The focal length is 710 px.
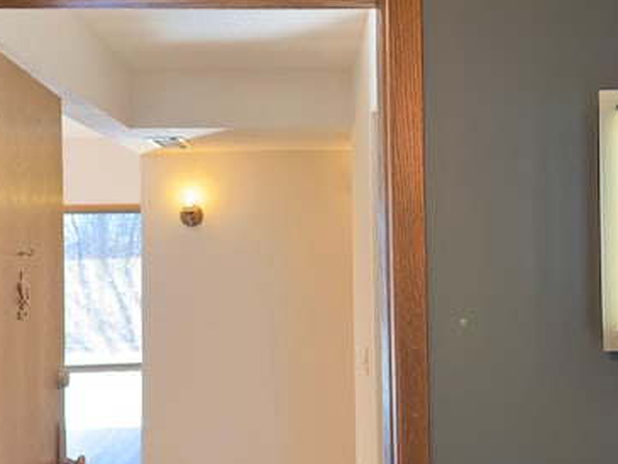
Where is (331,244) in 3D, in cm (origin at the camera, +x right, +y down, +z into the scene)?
(14, 8, 447)

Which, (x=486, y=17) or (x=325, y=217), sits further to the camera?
(x=325, y=217)

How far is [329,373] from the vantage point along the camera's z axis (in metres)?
4.42

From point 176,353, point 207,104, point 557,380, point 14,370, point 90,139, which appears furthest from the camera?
point 90,139

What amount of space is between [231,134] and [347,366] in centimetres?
164

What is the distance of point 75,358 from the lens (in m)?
7.19

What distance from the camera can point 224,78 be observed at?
3.57 m

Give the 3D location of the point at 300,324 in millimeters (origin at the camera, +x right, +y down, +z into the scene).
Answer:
(-52, 583, 4437)

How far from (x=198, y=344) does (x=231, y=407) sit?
445 mm

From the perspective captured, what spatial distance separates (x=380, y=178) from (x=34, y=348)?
40.7 inches

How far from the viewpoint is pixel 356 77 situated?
3305 mm

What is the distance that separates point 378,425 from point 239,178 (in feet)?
7.45

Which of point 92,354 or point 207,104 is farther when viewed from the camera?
point 92,354

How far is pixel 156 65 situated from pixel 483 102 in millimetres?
2541

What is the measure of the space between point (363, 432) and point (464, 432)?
2185 mm

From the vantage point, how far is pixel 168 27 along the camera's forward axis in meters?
2.89

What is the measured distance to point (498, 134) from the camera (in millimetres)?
1188

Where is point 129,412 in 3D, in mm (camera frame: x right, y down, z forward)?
(-1718, 1731, 6756)

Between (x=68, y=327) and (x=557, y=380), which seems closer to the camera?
(x=557, y=380)

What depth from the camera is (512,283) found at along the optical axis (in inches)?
46.5

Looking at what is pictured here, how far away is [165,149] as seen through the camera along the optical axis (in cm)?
438

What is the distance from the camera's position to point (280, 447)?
4.43 meters

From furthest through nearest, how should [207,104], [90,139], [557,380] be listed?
[90,139]
[207,104]
[557,380]
